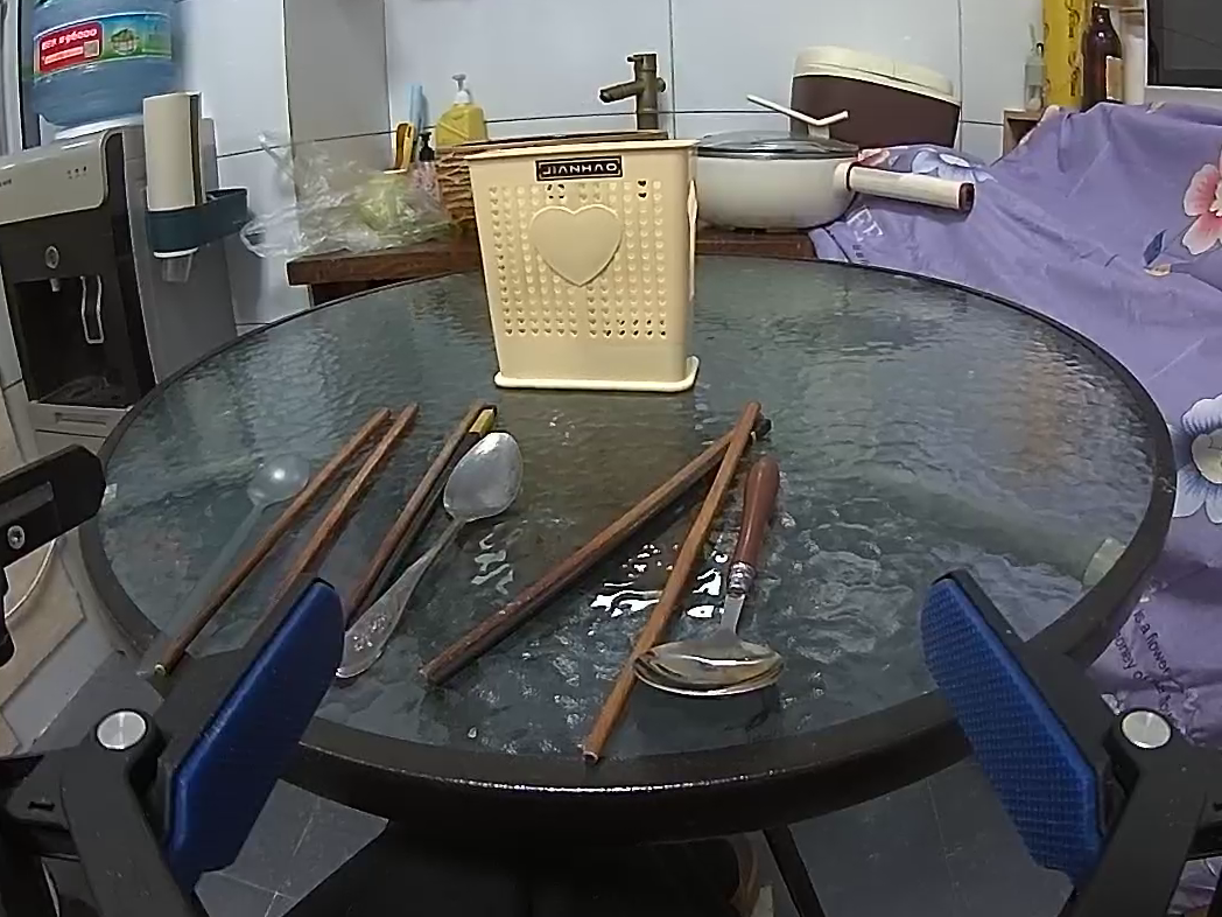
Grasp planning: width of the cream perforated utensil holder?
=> 13.4 centimeters
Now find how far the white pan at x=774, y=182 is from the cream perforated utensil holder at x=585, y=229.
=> 59.1 centimeters
